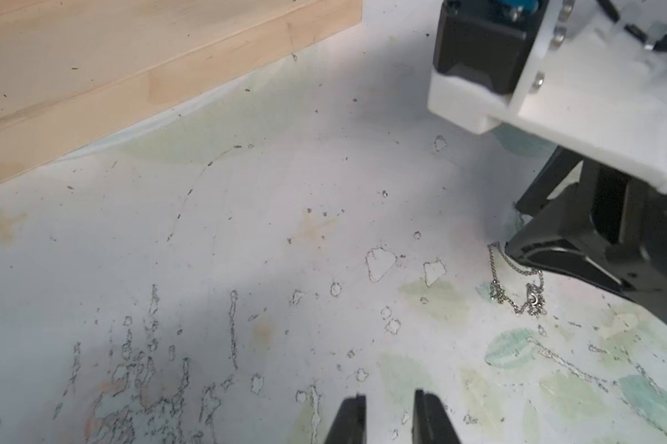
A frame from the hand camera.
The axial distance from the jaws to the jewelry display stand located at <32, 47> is 23.1 cm.
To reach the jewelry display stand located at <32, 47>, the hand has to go left.
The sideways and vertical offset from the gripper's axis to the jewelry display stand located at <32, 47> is 26.3 cm to the left and 5.0 cm up.
